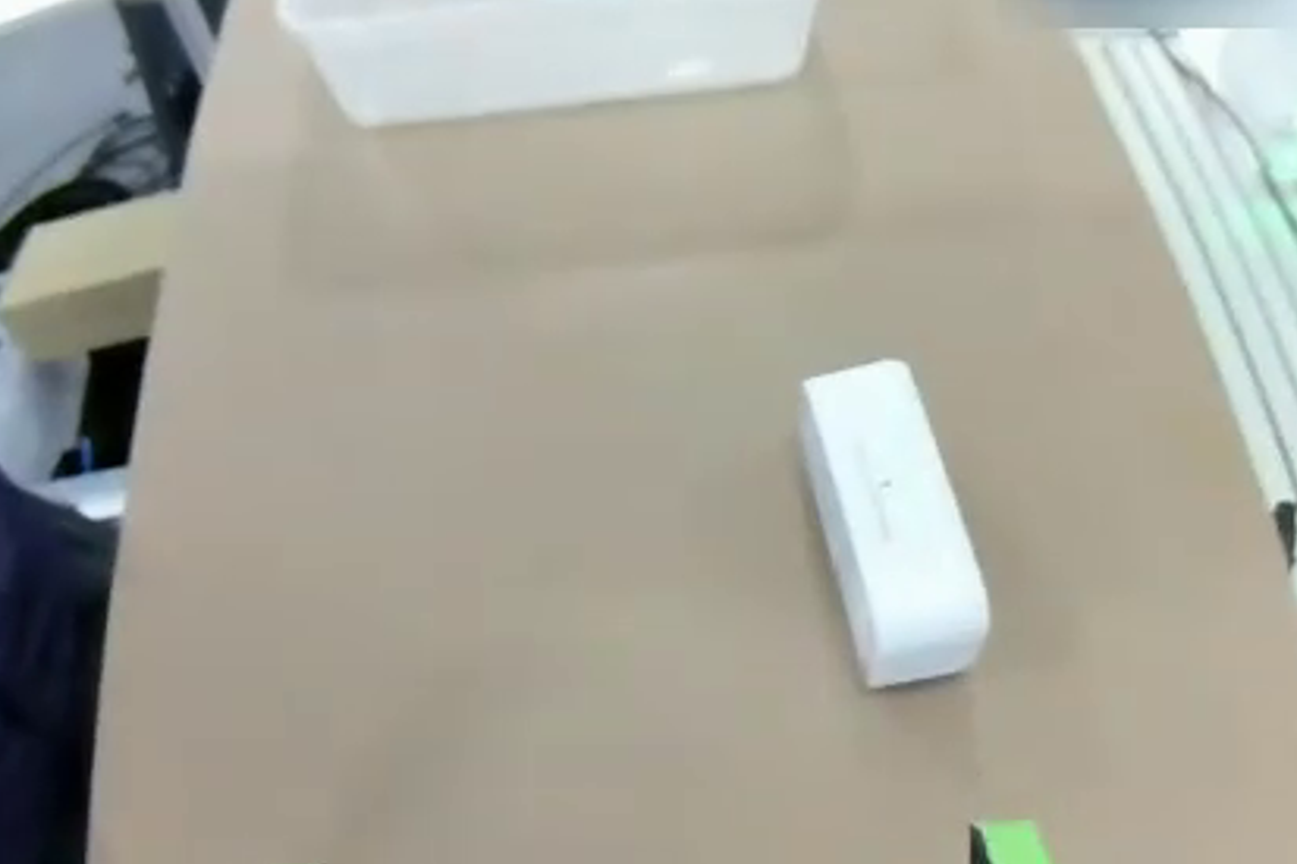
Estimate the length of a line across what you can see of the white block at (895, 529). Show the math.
True size ≈ 13.8 cm
Edges: (850, 371), (937, 676)
Apparent size = √((937 - 850)² + (676 - 371)²) = 317 px
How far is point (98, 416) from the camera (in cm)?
164.2
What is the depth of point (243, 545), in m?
0.555
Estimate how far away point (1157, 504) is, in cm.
53.0
